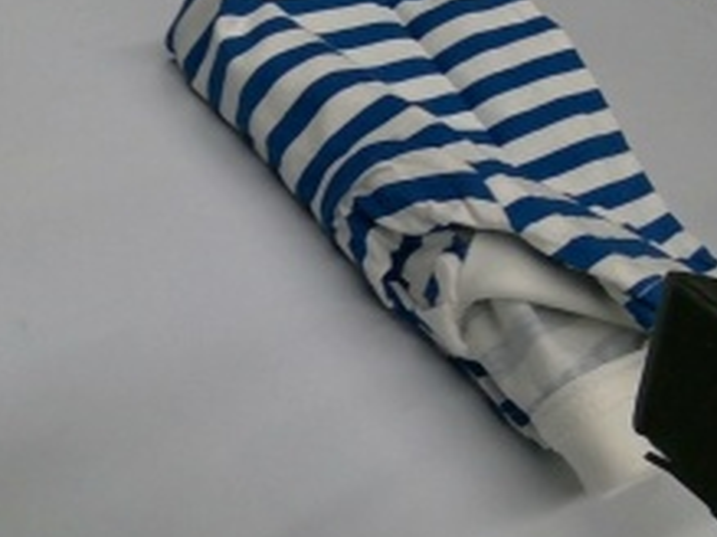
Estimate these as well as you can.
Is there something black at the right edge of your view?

Yes, a dark black part juts in at the right edge.

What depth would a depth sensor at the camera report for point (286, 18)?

Seen from the camera, point (286, 18) lies at a depth of 26.0 centimetres.

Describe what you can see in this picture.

A crumpled blue-and-white striped cloth with a plain white part at one end lies on a pale grey surface, with a black object jutting in from the right.

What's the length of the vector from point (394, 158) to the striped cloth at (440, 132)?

Going straight from point (394, 158) to the striped cloth at (440, 132) covers 1.7 centimetres.

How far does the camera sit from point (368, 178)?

The distance between the lens and point (368, 178) is 21.9 centimetres.

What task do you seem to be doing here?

I seem to be handling a piece of fabric, perhaps to grasp or fold it.

